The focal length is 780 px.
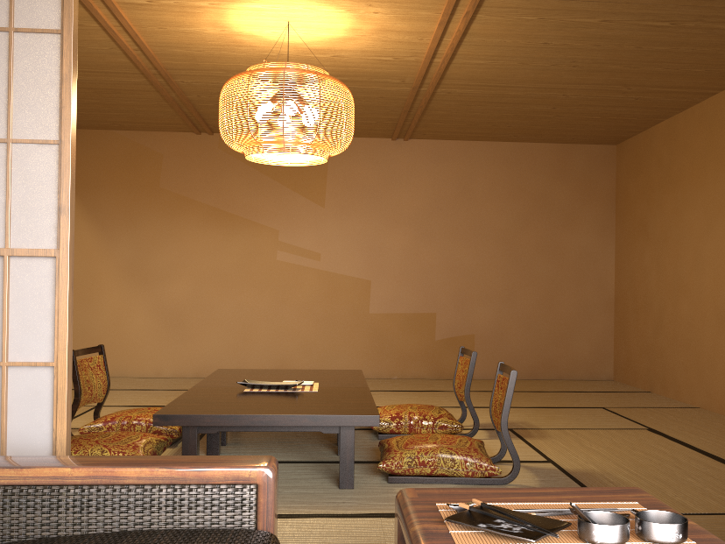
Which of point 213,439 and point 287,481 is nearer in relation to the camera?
point 287,481

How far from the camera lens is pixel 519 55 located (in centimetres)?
519

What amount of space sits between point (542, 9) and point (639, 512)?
361 centimetres

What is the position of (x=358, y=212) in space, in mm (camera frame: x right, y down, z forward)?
(-39, -616, 8070)

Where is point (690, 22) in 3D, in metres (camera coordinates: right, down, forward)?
(1.91, -1.45, 4.48)

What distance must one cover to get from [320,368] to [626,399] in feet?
10.0

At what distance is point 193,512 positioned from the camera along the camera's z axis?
1.67m

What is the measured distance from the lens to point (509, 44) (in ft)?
16.3

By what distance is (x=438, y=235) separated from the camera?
8.10 meters

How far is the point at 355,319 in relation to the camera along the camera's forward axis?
804 cm

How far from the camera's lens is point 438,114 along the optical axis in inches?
274

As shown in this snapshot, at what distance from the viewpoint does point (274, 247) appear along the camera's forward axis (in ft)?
26.3

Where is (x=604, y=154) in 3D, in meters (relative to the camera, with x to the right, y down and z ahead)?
(2.58, -1.25, 8.19)

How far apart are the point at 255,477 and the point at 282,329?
20.9 ft

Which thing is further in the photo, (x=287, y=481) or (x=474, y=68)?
(x=474, y=68)

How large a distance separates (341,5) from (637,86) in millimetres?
2680

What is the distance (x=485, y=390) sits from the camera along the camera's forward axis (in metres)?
7.18

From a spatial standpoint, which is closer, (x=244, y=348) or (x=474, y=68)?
(x=474, y=68)

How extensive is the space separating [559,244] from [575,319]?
81 cm

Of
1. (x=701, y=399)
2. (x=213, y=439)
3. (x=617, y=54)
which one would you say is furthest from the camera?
(x=701, y=399)

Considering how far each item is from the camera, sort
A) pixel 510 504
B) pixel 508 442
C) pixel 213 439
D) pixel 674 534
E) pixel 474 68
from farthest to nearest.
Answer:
pixel 474 68 → pixel 213 439 → pixel 508 442 → pixel 510 504 → pixel 674 534

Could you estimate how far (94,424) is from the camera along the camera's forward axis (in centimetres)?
449

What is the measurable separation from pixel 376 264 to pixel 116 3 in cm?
418
